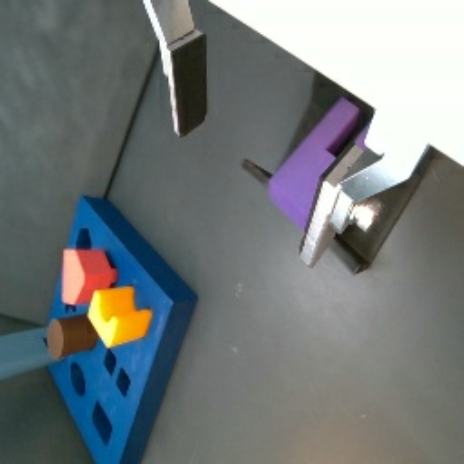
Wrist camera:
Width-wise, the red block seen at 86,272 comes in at 2.6 inches.
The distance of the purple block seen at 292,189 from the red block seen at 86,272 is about 10.4 inches.
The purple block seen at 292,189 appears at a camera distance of 9.1 inches.
